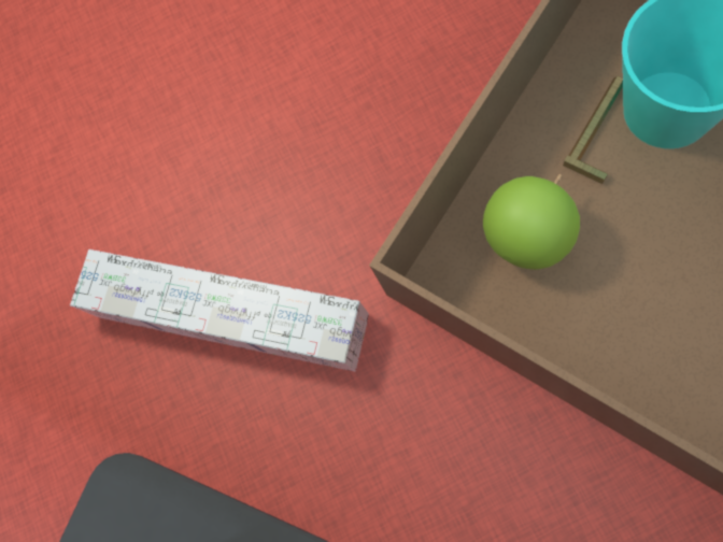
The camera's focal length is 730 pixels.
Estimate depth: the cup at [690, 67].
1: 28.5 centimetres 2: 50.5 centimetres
2
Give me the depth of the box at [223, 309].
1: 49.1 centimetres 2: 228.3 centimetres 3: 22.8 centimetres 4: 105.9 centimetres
1
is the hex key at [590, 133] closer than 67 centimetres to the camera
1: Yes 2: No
1
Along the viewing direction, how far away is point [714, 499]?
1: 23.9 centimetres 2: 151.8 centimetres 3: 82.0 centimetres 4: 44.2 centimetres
4
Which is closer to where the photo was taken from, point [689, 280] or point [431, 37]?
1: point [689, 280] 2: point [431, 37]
1
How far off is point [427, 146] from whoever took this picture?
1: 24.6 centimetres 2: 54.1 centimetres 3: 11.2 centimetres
2
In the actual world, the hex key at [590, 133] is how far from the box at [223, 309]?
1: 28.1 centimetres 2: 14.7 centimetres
1
